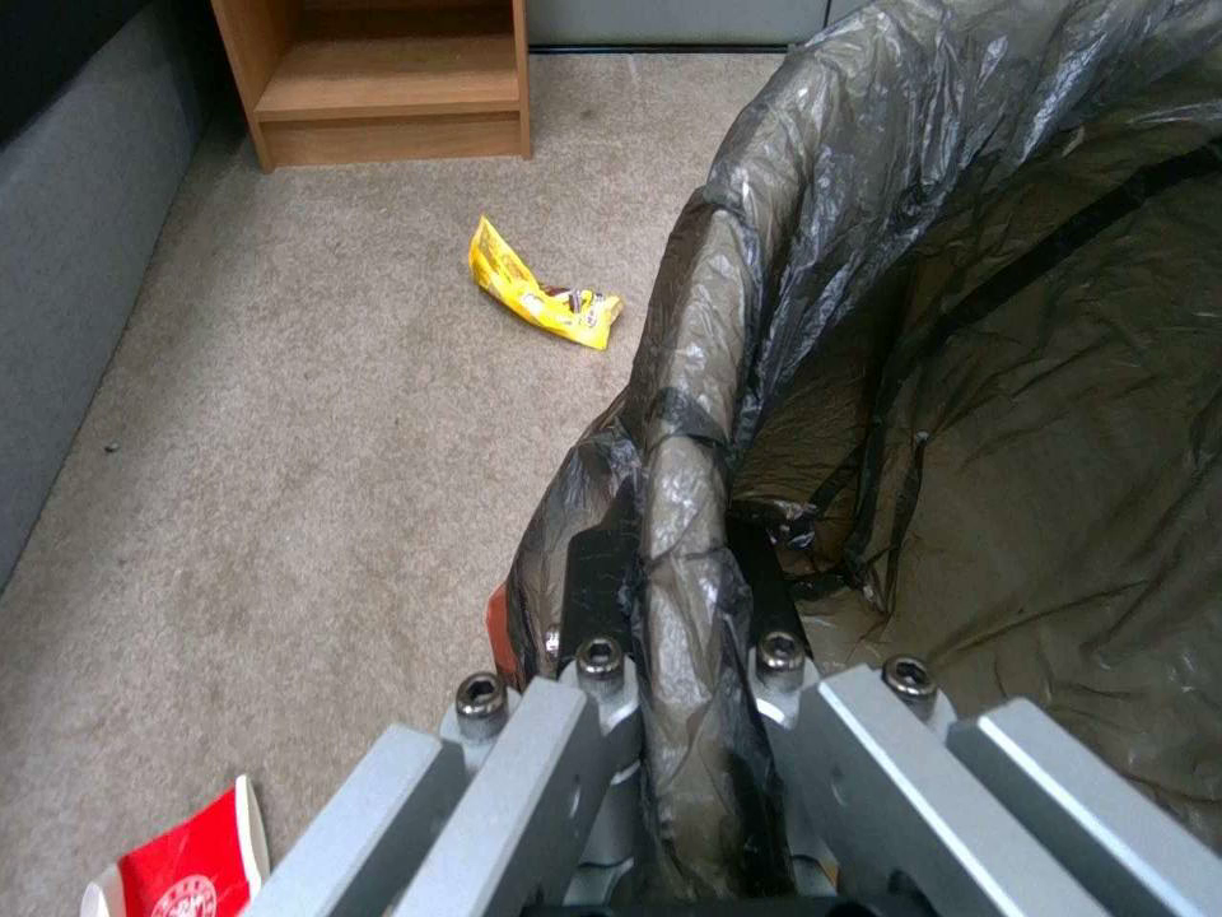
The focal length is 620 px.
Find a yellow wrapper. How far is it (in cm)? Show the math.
Location: (579, 316)
Endpoints: (469, 246), (609, 331)
Apparent size = √((609 - 469)² + (331 - 246)²) = 164 px
Physical size ≈ 17.4 cm
Distance from the camera = focal length · physical size / apparent size = 620 · 17.4 / 164 = 65.8 cm
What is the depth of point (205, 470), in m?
0.557
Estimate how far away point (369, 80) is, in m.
0.848
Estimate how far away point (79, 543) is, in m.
0.512
